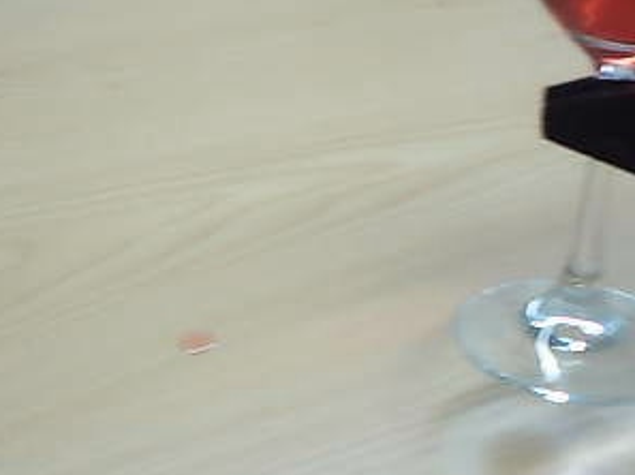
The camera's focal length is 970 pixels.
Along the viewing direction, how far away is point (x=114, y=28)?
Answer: 62.8 cm or so.
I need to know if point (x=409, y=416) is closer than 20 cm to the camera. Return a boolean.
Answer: false
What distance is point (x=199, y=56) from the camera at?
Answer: Point (x=199, y=56) sits about 59.5 cm away.
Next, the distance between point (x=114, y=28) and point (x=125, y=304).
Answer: It's about 30.8 cm.
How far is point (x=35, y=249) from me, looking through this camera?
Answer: It's about 40.2 cm away.
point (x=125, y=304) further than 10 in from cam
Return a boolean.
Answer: true
